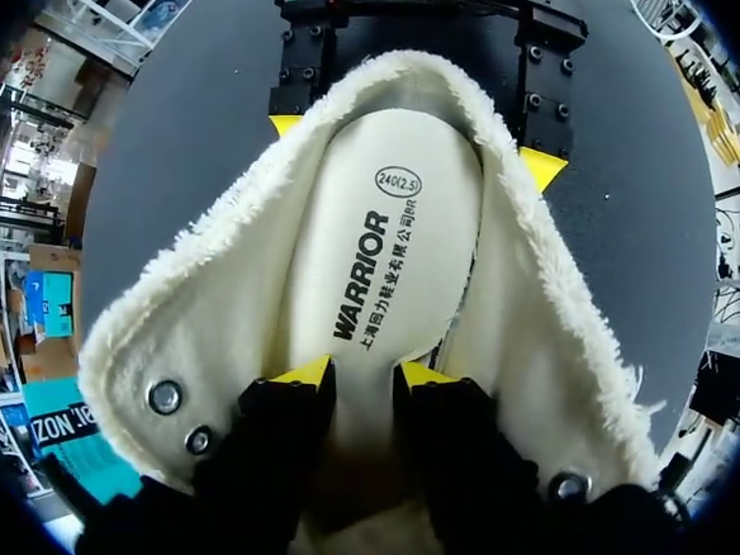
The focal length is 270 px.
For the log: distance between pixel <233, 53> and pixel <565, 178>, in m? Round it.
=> approximately 0.26 m
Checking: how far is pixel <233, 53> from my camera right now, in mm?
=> approximately 142 mm
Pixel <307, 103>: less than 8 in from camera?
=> yes
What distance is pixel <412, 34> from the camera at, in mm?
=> approximately 114 mm
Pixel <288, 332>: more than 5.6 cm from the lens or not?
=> yes
